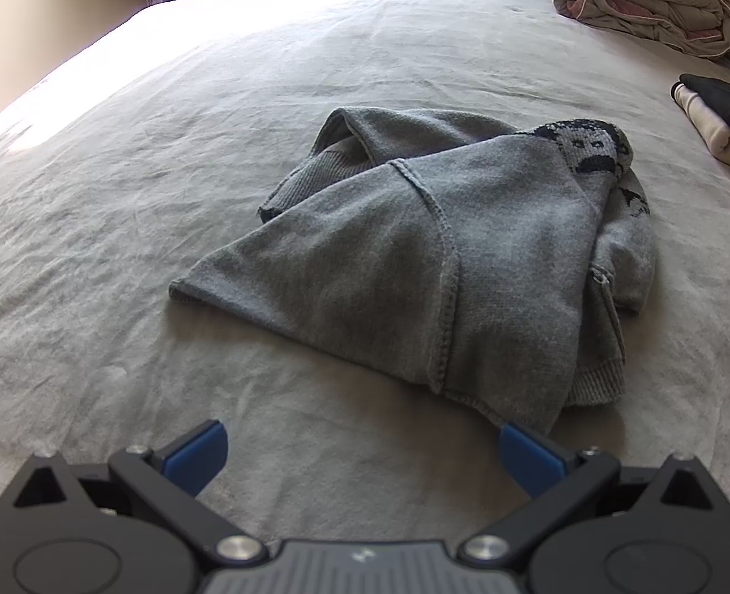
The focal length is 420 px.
Nearer to camera: the loose unfolded heap mid-bed at (444,246), or point (296,39)?
loose unfolded heap mid-bed at (444,246)
Please tell me the depth of point (549,52) as seen from the camera. Report lengths in centimetres. Just the number.
52.5
The loose unfolded heap mid-bed at (444,246) and point (700,454): distance? Report lengths in centimetres. Just the number.
17.4
